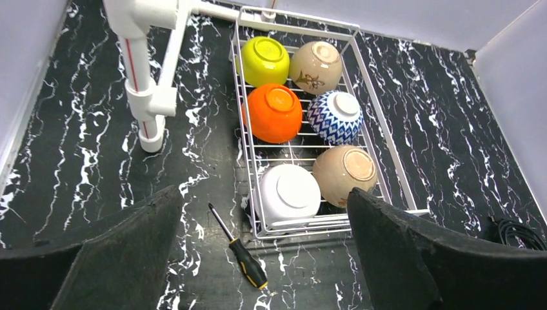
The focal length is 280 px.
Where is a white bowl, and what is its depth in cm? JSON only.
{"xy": [288, 192], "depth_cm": 40.9}
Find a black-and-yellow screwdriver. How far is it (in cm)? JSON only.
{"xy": [240, 250], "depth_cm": 43.5}
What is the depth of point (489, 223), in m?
0.624
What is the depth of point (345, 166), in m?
0.448
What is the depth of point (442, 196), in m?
0.619
